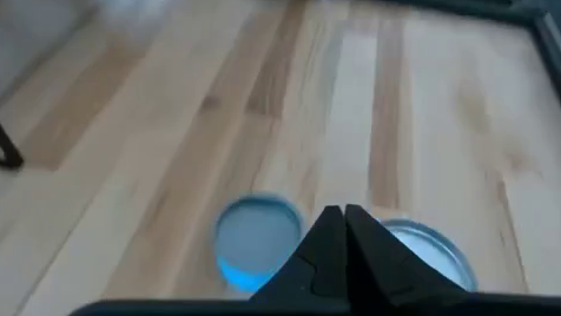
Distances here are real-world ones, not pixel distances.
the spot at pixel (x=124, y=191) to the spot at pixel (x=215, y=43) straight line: 8.9 in
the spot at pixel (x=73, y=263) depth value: 11.3 in
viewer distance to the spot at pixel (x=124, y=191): 12.9 in
